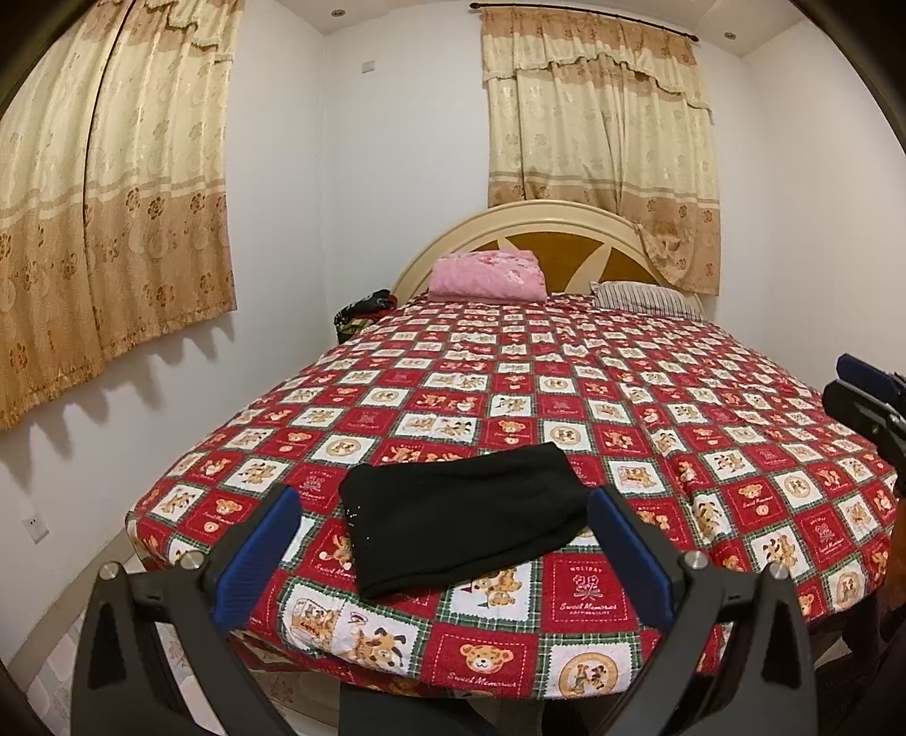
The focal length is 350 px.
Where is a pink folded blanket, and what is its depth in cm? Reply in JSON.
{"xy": [486, 276], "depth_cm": 155.8}
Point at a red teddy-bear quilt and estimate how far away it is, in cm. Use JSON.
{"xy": [567, 396], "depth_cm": 64.6}
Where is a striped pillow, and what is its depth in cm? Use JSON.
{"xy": [646, 296], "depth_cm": 146.9}
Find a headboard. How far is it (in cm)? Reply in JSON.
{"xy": [567, 226], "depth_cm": 169.8}
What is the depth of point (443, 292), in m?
1.598
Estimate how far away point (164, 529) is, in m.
0.324
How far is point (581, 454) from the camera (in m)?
0.483
